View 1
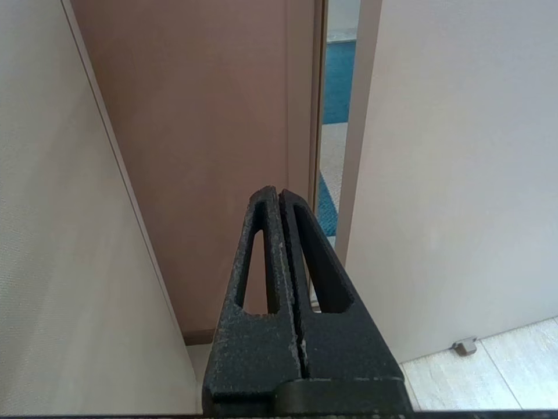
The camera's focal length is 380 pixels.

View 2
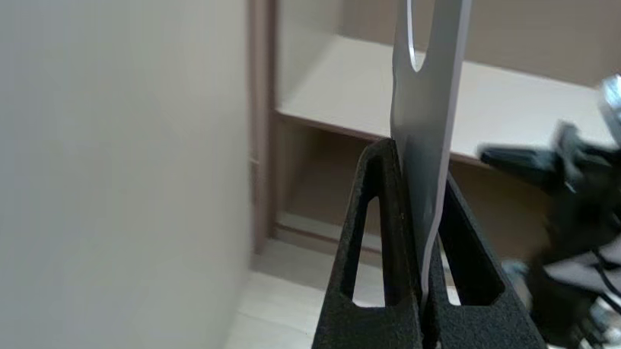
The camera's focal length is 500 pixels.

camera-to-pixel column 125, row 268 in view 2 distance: 61.3 centimetres.
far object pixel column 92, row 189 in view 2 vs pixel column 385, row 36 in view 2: Pixel column 385, row 36 in view 2.
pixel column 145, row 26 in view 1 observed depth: 47.6 centimetres.
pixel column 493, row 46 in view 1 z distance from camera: 42.0 centimetres.
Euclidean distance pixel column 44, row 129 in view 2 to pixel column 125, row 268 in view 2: 23.3 centimetres.
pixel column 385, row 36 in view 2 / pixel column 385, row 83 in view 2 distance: 20.0 centimetres.
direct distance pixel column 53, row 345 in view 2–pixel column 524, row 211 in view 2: 126.0 centimetres.
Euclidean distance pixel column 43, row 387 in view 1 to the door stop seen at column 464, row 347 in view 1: 89.9 centimetres.
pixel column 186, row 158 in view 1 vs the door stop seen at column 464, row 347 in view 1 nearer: Pixel column 186, row 158 in view 1.
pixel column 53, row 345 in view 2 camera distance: 48.1 centimetres.
